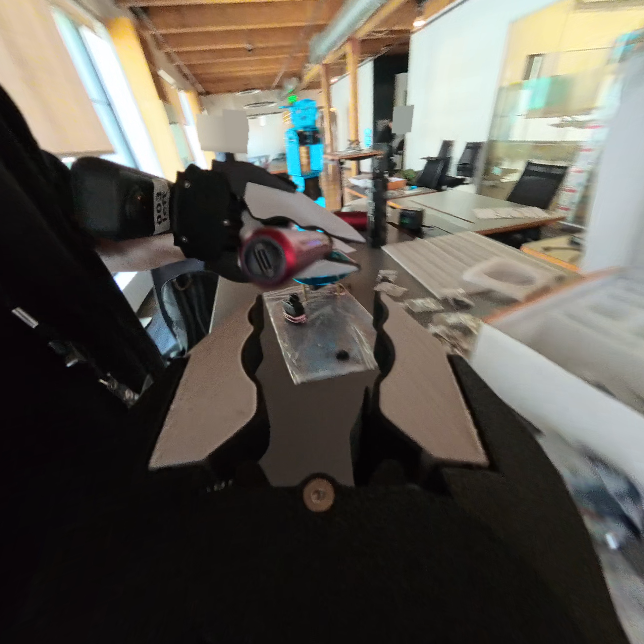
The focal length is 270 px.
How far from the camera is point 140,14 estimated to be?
4032mm

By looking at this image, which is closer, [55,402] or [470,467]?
[470,467]

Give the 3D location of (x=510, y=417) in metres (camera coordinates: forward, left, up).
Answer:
(0.071, -0.049, -0.025)

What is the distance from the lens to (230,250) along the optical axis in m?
0.231

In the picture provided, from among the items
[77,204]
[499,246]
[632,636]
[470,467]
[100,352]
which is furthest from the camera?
[499,246]

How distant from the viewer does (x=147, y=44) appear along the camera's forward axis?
12.965ft

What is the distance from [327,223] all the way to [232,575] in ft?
0.655

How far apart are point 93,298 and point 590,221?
1.884 feet

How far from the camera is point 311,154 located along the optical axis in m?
0.460

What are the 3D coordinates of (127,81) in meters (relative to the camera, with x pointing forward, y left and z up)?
(3.681, 2.643, 3.274)

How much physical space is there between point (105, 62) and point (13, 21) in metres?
1.962

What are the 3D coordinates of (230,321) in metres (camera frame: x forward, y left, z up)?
(0.109, 0.037, 0.000)

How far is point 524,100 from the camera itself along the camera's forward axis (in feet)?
13.025

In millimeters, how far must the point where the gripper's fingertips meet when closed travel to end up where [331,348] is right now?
294

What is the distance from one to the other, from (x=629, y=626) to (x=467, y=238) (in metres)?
0.764

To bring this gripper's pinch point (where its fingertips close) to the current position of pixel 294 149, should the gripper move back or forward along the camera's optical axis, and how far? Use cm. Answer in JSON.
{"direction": "forward", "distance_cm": 27.8}

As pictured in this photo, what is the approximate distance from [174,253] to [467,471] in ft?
0.971

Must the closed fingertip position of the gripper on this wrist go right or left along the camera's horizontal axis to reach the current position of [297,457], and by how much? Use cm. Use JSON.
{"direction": "left", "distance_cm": 2.7}

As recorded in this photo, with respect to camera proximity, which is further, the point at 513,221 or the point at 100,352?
the point at 513,221

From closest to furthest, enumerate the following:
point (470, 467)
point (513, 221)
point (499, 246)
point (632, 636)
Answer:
point (470, 467)
point (632, 636)
point (499, 246)
point (513, 221)

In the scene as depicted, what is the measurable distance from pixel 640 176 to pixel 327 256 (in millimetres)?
377

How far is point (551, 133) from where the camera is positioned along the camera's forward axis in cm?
374.7

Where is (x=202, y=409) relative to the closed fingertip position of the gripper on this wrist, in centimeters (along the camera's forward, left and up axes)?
(-8.0, 3.1, -3.9)

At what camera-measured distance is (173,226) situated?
22.7 cm

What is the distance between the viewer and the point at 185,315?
1.239 m

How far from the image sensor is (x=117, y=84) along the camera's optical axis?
365.9 centimetres

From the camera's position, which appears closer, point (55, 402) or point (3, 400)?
point (3, 400)
